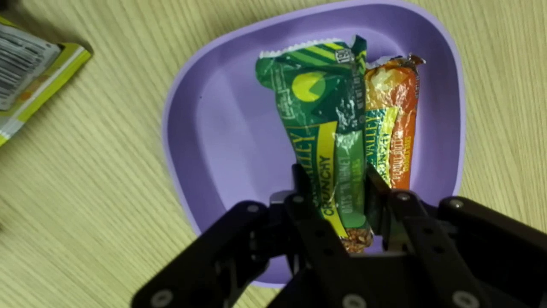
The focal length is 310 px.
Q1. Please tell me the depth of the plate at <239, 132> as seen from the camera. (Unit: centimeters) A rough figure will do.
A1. 21 centimeters.

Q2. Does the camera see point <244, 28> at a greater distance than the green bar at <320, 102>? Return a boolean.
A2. True

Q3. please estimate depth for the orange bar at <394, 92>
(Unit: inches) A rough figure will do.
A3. 7 inches.

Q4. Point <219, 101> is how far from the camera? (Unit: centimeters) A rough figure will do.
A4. 20 centimeters.

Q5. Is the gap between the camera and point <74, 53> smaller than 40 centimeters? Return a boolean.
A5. True

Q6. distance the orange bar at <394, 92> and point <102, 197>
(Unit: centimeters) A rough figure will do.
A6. 21 centimeters.

